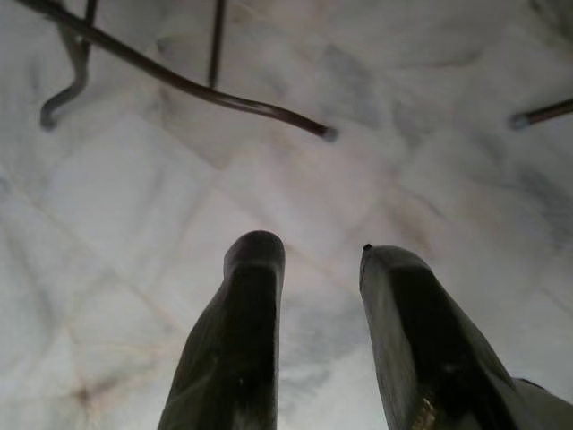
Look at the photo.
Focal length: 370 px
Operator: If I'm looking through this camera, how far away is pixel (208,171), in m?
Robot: ~0.710 metres
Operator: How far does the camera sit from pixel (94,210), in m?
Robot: ~0.762 metres
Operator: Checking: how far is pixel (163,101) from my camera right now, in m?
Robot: ~0.778 metres
